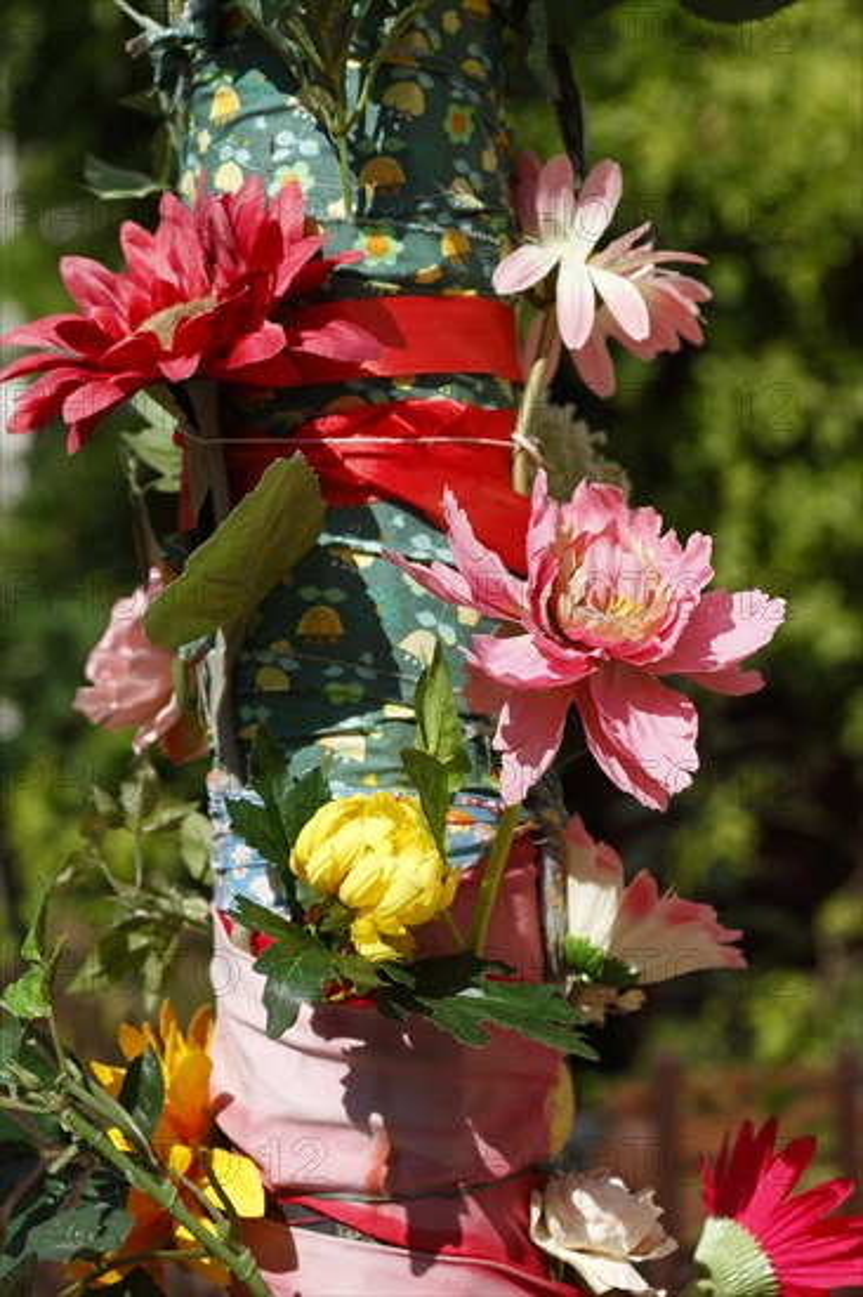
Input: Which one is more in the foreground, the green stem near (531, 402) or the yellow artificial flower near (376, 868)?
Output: the yellow artificial flower
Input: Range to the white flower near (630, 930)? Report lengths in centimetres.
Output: 97.3 centimetres
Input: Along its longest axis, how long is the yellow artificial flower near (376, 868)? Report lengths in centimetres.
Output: 5.6 centimetres
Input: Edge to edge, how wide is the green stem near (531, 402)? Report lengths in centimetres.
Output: 0.5 centimetres
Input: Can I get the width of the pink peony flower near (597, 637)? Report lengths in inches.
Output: 4.4 inches
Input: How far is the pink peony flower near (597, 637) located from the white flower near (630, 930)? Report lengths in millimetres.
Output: 161 millimetres
